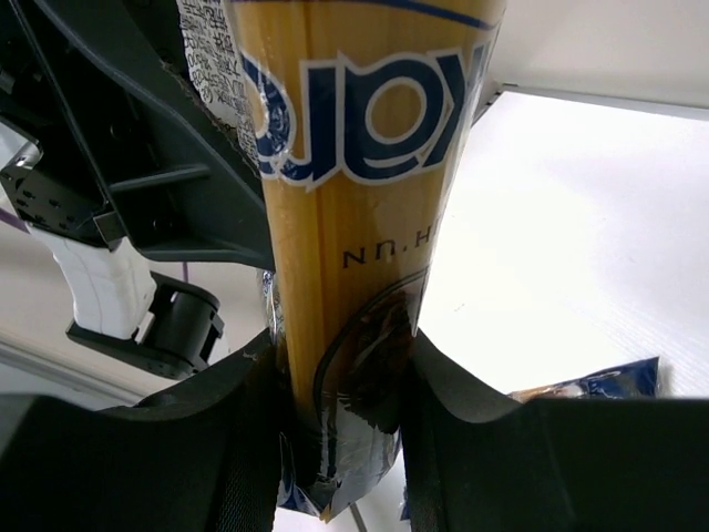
the spot at pixel (490, 295) or the spot at pixel (221, 418) nearer to camera
Answer: The spot at pixel (221, 418).
From where this photo was taken, how far away is the spot at pixel (68, 387)?
Answer: 34.0 inches.
Give me the range from the camera to the spot at pixel (486, 203).
Answer: 29.9 inches.
Depth of the spot at pixel (297, 146) from the viewer?
Answer: 2.4 inches.
Compute the norm of the vector from the spot at pixel (68, 387) to the spot at pixel (490, 295).
Answer: 32.9 inches.
